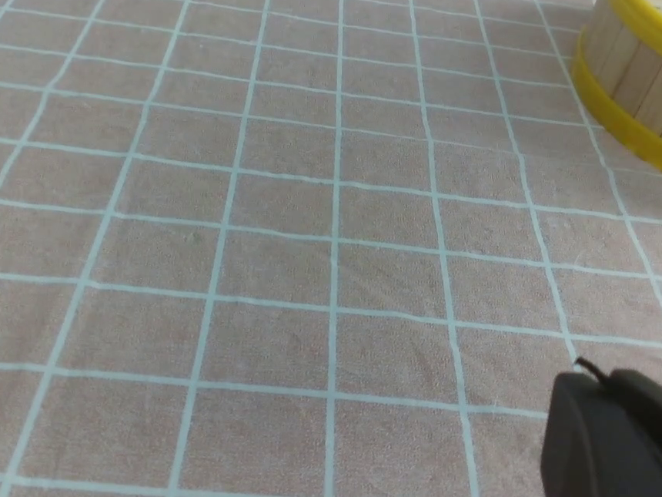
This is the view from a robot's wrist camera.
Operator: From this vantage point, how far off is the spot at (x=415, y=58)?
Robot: Roughly 44.7 centimeters from the viewpoint.
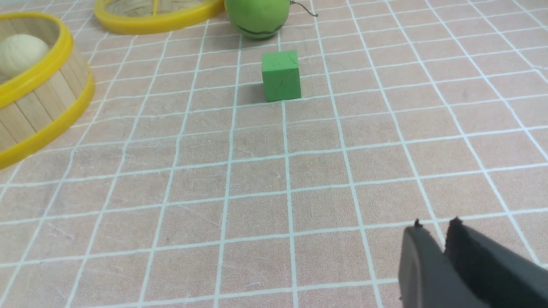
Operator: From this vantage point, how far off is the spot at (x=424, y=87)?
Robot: Roughly 37.4 centimeters from the viewpoint.
